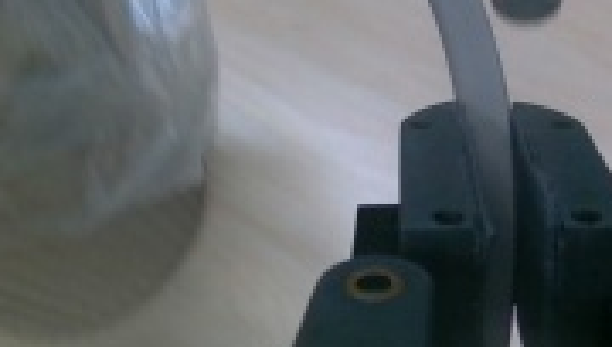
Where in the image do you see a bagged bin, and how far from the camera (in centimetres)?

(83, 73), 30.7 cm

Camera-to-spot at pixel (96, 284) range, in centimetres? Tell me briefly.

Approximately 47.1 cm.

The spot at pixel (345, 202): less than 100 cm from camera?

yes

